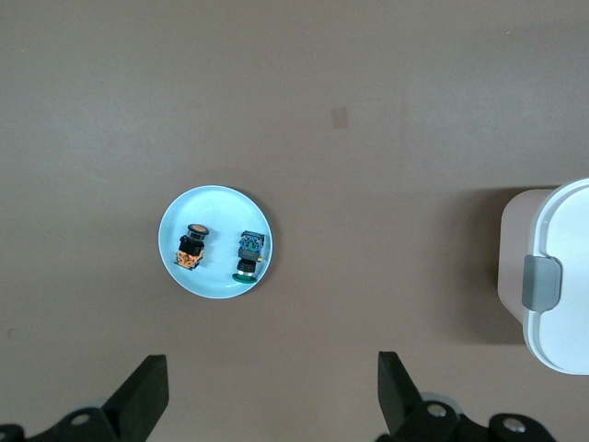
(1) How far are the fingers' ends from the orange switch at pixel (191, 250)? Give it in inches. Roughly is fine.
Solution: 17 inches
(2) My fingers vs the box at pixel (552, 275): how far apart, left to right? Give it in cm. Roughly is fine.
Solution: 30 centimeters to the right
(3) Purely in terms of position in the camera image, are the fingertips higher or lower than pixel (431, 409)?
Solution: higher
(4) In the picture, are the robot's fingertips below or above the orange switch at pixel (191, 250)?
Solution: below
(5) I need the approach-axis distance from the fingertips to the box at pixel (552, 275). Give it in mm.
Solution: 241 millimeters
